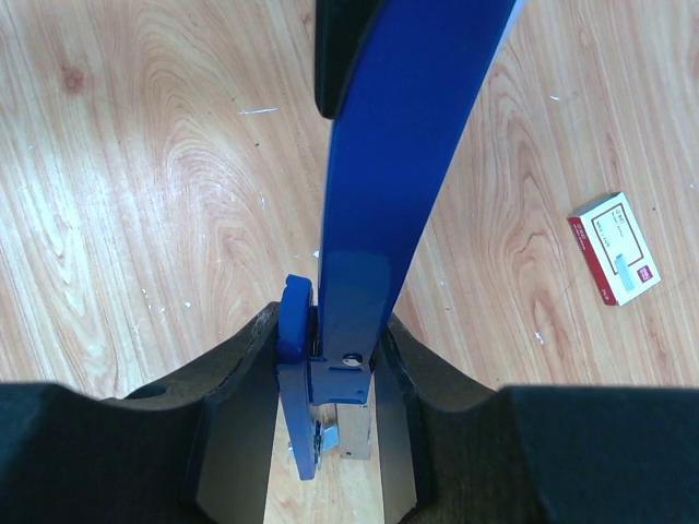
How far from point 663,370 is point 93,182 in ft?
1.32

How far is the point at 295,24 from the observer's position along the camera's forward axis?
0.855 feet

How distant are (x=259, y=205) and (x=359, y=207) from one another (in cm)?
19.6

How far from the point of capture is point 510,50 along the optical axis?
0.28 meters

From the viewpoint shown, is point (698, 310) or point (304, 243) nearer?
point (304, 243)

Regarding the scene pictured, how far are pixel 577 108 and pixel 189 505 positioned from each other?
0.33m

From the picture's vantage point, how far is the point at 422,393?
0.242 feet

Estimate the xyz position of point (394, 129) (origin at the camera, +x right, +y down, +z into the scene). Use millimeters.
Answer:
(7, -19, 62)

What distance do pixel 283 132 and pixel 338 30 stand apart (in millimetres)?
217

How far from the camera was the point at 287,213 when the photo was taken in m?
0.26

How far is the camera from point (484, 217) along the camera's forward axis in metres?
0.28

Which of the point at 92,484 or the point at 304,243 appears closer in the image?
the point at 92,484

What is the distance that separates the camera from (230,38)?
0.835ft

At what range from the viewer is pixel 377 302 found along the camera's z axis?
9.2cm

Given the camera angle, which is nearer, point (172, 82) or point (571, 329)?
point (172, 82)

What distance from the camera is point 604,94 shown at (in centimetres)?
29.7

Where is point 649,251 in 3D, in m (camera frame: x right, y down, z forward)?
(0.210, -0.005, 0.291)
